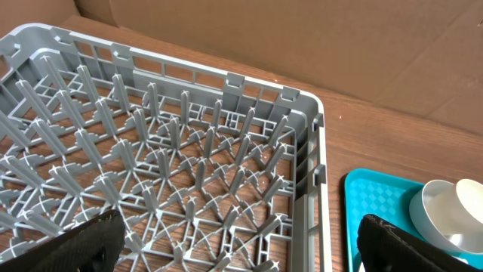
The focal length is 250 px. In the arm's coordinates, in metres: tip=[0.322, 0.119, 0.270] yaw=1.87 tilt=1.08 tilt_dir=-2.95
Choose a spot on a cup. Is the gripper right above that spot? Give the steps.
Cup: pixel (455, 207)
Where the gripper would land: below the image
Error right in the image: about 0.371 m
Error up in the image: about 0.100 m
Image right, in the arm's axes = (cos(yaw), sin(yaw)) = (cos(1.87), sin(1.87)) = (-0.295, 0.956)
Image up, in the arm's axes = (-sin(yaw), cos(yaw)) = (-0.956, -0.295)
Move = error right * image right + error up * image up = 0.371 * (-0.295, 0.956) + 0.100 * (-0.956, -0.295) = (-0.205, 0.325) m
Goal = tip + move = (0.322, 0.119) + (-0.205, 0.325) = (0.117, 0.444) m
Distance to move = sqrt((-0.205)^2 + 0.325^2) = 0.384 m
Lined up (within 0.02 m)? 0.384 >= 0.02, so no
